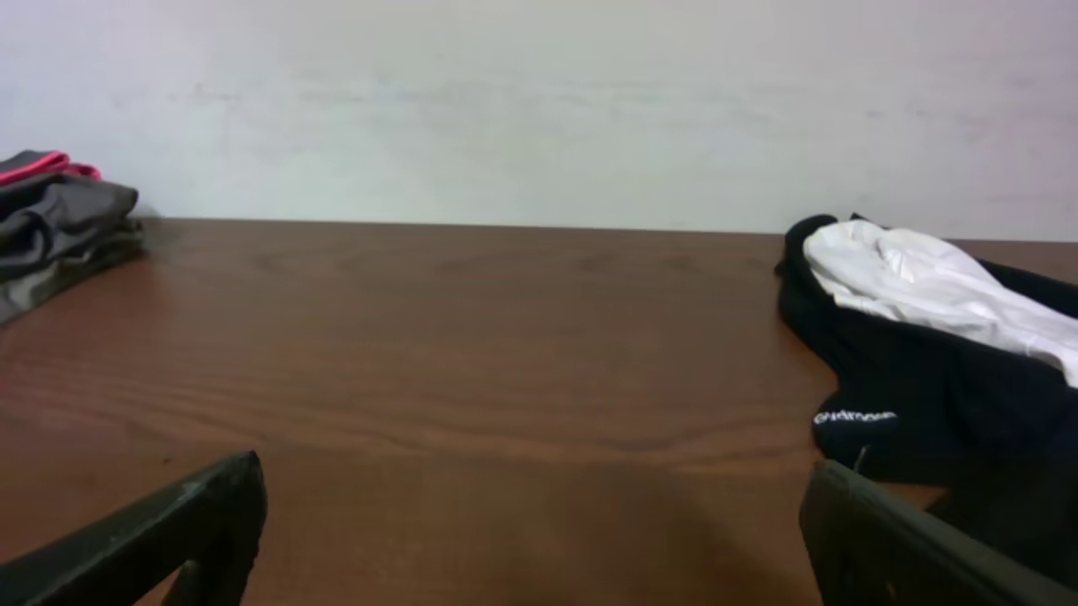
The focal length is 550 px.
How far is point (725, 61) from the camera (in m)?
0.52
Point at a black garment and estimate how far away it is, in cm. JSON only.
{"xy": [979, 403], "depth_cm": 31.5}
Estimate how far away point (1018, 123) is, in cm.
51.7
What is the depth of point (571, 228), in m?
0.61
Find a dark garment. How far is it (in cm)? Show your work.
Location: (61, 209)
Opposite edges: (51, 174), (73, 252)
Size in pixels = √((73 − 51)² + (252 − 174)²) = 81 px
True size ≈ 7.4 cm
Depth = focal length × true size / size in pixels = 550 × 7.4 / 81 = 50.2 cm
